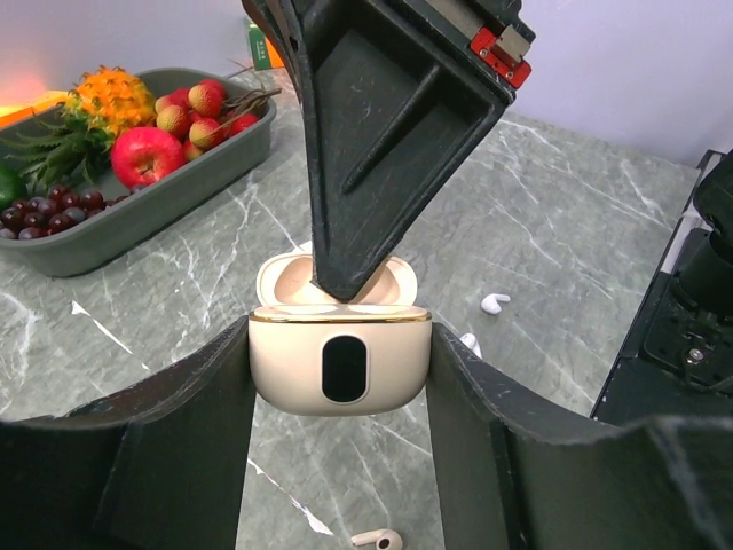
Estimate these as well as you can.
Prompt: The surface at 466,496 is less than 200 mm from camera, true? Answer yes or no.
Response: Yes

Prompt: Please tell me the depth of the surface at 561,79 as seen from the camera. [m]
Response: I'd estimate 0.639 m.

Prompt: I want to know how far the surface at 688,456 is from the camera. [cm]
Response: 3.5 cm, roughly.

